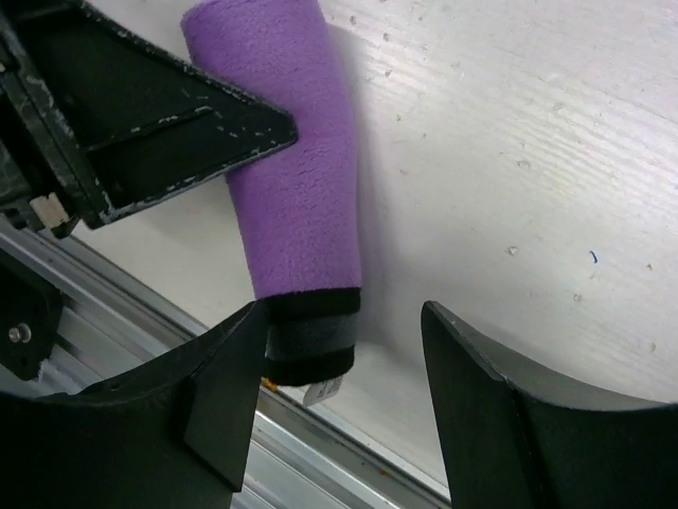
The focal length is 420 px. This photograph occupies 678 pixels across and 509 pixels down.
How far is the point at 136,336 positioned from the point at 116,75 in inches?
6.66

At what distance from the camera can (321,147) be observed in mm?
170

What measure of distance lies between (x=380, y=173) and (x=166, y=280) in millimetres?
141

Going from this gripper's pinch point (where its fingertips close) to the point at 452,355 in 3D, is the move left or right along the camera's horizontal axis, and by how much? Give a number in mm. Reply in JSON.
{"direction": "right", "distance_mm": 29}

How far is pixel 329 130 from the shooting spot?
0.561 ft

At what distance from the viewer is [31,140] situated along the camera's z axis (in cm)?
12.1

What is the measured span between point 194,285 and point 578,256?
193 mm

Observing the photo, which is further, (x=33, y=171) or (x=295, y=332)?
(x=295, y=332)

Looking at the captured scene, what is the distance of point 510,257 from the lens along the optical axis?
17.6cm

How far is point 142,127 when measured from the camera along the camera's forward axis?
0.450ft

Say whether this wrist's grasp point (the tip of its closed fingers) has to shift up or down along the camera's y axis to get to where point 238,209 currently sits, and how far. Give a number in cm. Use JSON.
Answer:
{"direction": "up", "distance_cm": 3.9}

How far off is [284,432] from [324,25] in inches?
7.85

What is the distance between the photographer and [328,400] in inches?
8.51

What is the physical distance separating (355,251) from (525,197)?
74mm

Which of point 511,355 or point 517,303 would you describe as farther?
point 517,303

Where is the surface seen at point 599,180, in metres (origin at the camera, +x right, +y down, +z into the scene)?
(0.098, -0.031, 0.161)

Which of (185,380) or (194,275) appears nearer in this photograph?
(185,380)

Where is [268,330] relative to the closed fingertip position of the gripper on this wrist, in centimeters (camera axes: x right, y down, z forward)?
(-2.9, 0.9, 1.3)

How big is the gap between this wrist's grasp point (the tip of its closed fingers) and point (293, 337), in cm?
2.4

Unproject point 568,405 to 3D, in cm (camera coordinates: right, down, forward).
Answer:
(3.2, 2.1, 6.0)

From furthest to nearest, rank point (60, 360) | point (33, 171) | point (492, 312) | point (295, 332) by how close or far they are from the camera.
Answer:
point (60, 360) → point (492, 312) → point (295, 332) → point (33, 171)

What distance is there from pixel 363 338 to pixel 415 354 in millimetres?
26

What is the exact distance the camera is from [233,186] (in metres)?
0.17

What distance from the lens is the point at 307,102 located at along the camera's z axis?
0.17 meters

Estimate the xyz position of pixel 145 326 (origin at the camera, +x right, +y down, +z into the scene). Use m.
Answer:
(-0.122, 0.039, 0.251)

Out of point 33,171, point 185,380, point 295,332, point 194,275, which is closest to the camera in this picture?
point 185,380

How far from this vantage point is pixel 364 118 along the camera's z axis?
0.19m
